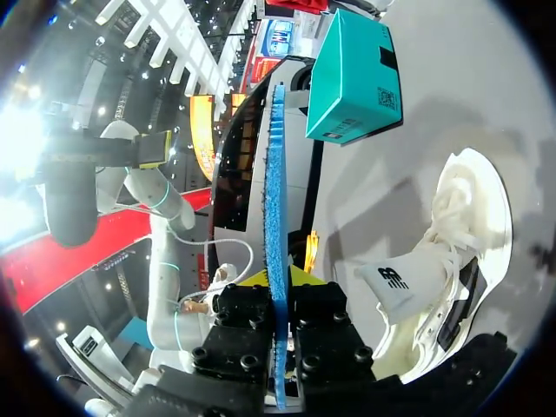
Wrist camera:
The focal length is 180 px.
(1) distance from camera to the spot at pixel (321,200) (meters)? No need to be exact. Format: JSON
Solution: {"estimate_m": 0.9}
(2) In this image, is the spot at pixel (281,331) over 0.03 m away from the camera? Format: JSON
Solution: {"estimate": true}
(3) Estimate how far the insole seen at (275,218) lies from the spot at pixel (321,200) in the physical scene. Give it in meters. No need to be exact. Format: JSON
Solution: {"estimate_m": 0.8}
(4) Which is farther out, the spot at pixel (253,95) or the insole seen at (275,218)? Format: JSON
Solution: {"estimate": "spot at pixel (253,95)"}
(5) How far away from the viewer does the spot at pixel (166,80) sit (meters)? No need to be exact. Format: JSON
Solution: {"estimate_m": 4.3}
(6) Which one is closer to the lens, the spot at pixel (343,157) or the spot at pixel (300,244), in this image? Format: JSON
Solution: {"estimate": "spot at pixel (343,157)"}
